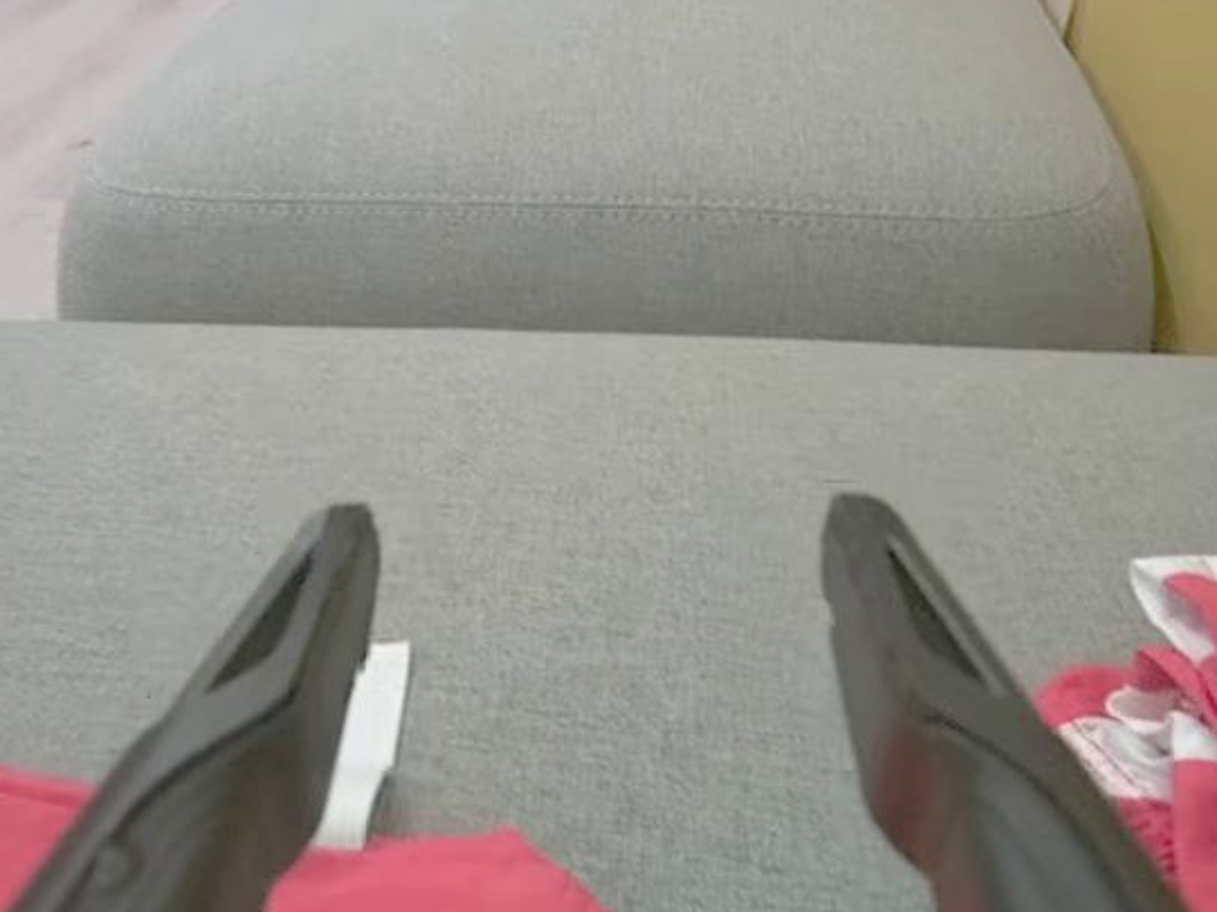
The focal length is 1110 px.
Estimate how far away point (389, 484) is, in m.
0.295
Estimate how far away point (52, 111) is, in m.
1.469
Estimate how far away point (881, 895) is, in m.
0.201
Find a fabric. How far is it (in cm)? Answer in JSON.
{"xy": [746, 129], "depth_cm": 53.2}
